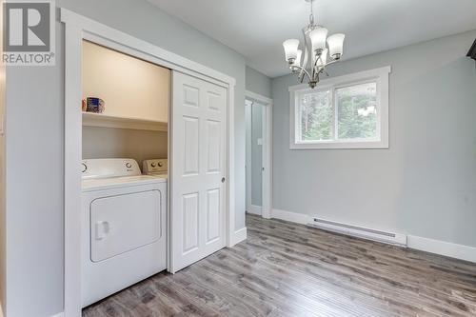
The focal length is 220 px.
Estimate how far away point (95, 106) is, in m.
2.174
